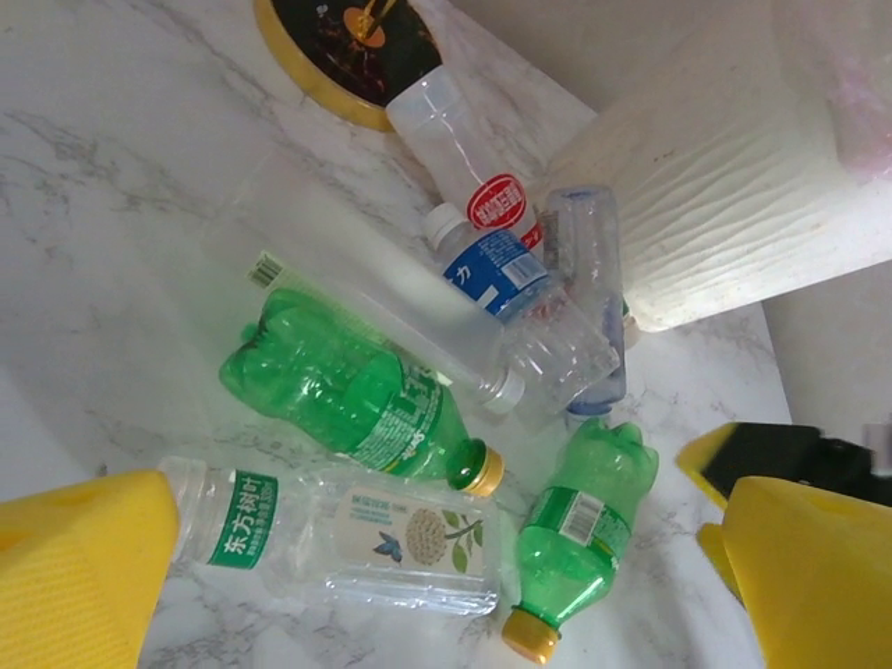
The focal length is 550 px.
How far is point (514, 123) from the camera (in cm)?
53.5
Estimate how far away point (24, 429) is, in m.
0.22
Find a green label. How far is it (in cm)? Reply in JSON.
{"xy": [255, 491], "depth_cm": 23.0}
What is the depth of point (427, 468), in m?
0.28
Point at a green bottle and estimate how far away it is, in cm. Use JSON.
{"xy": [577, 530], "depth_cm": 32.4}
